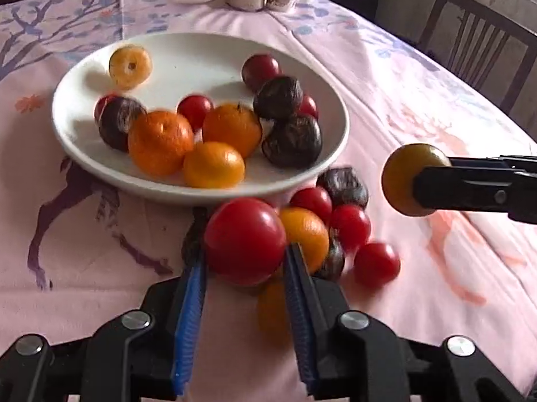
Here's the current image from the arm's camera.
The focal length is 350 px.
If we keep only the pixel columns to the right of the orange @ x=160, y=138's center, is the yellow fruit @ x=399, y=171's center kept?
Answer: yes
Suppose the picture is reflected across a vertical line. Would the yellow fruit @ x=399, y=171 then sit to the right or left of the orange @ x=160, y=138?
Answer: left
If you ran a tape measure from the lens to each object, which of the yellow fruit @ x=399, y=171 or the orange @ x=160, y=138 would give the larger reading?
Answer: the orange
